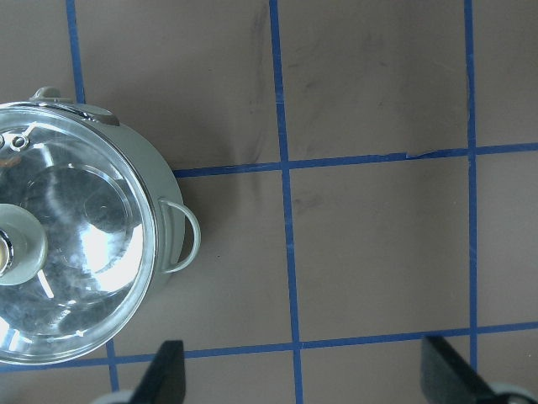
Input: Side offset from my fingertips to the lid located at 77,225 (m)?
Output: left by 0.222 metres
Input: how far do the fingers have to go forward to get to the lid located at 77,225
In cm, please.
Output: ~26.4 centimetres
